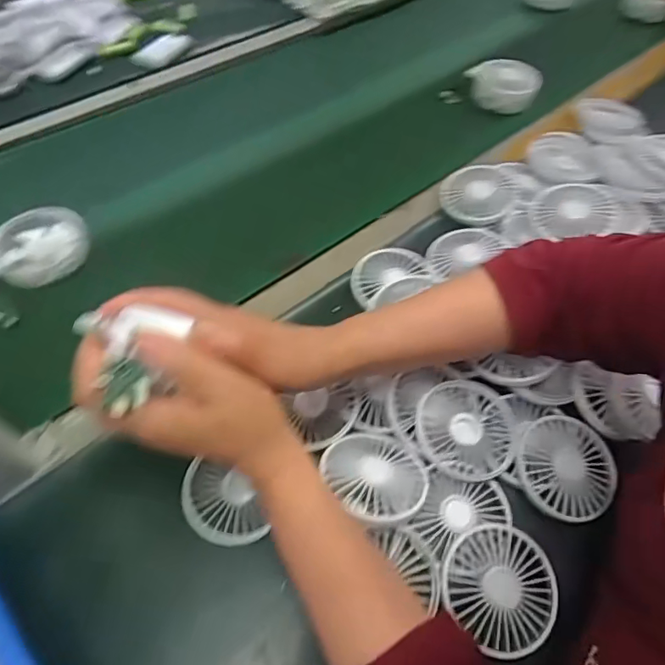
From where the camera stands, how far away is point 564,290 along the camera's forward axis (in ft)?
1.161

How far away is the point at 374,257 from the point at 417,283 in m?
0.065

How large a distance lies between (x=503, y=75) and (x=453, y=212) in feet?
0.896

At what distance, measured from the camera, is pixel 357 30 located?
822 mm

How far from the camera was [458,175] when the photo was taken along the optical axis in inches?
23.11

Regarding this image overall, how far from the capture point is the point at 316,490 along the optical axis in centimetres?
31.4

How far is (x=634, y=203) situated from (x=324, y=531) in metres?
0.520

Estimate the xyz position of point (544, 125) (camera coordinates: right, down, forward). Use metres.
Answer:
(0.293, -0.284, 0.663)

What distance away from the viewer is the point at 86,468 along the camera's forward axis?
41.7 centimetres

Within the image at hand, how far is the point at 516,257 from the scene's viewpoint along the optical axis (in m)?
0.379

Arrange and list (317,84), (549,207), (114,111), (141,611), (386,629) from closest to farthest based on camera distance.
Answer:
1. (386,629)
2. (141,611)
3. (549,207)
4. (114,111)
5. (317,84)

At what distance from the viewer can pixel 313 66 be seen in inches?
32.30

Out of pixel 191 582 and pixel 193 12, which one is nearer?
pixel 191 582

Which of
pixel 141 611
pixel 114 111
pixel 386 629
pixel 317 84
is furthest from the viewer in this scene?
pixel 317 84

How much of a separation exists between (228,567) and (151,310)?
0.757 ft

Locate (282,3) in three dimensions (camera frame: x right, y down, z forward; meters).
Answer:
(-0.087, -0.586, 0.867)

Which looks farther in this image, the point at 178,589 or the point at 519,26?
the point at 519,26

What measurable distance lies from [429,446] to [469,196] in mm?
311

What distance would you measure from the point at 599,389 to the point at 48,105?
2.631ft

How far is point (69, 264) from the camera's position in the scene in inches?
20.98

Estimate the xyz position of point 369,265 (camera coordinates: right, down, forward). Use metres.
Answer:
(0.040, -0.073, 0.528)

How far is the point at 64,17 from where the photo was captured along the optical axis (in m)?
0.797

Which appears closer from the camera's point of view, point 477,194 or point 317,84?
point 477,194
